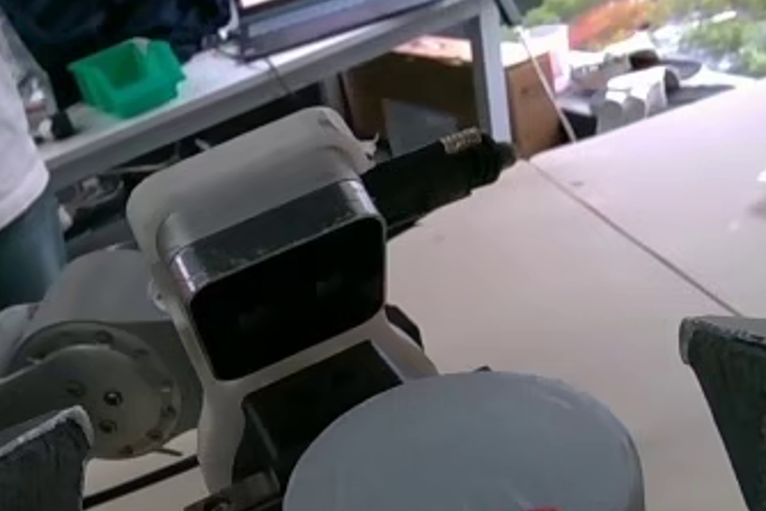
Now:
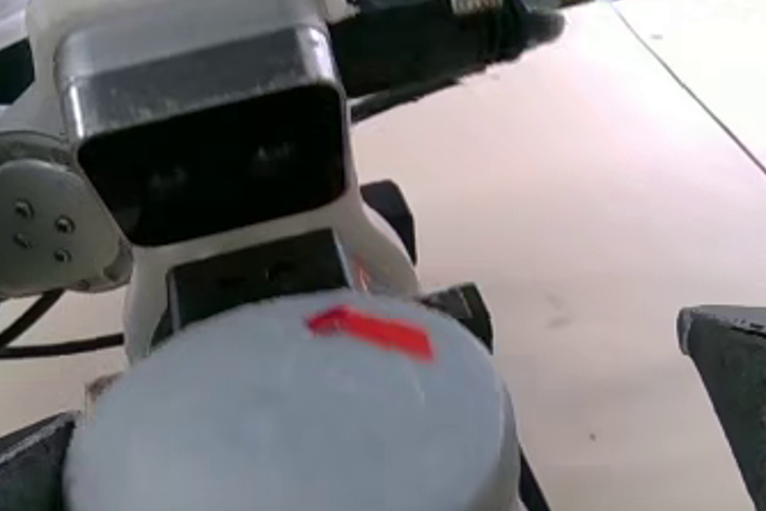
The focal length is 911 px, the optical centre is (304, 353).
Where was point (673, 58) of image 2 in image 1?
[595, 201]
